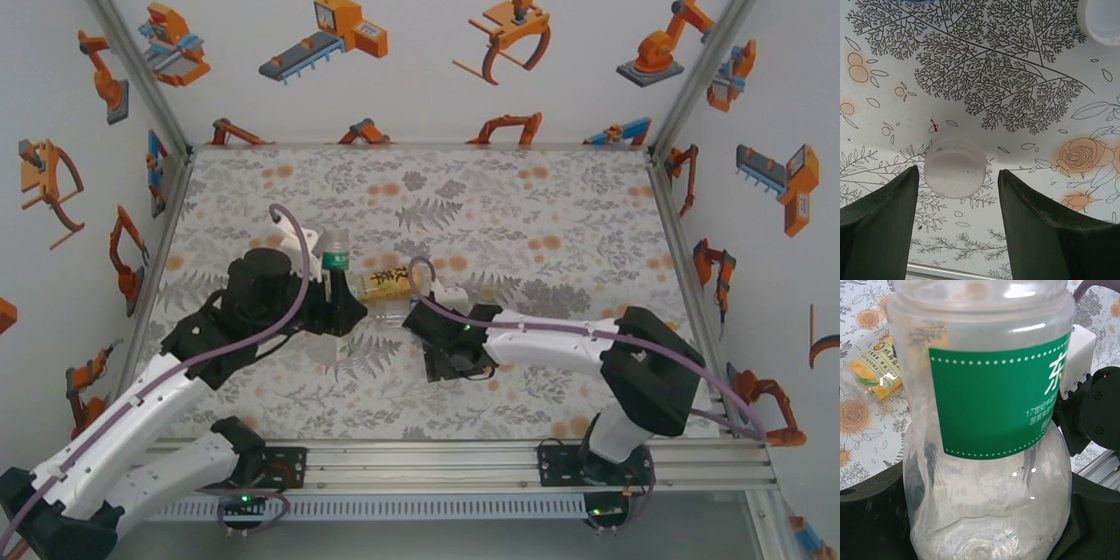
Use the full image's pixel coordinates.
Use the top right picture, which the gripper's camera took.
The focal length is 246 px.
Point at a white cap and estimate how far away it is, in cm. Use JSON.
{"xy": [955, 168], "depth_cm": 15.0}
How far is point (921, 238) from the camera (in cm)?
20.2
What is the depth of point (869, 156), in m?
0.165
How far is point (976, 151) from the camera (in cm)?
15.6
